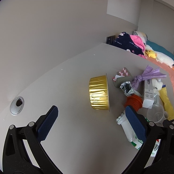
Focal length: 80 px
Relative to the camera, the spot at (137, 145) sits at a depth of 100 mm.
Between the gold foil cup located at (99, 93) and the bottle located at (125, 128), the distance is 80 mm.
The distance from the camera to the spot at (83, 31) minus the distance to the bottle located at (125, 128) comes out to 186 mm.
From where the picture was taken, the gold foil cup located at (99, 93) is about 136 mm away.
Straight-line distance, the spot at (125, 38) to the spot at (137, 145): 661 mm.
From where the picture was taken, the spot at (76, 47) is about 334 mm away.
The depth at the spot at (100, 138) is 139 mm.
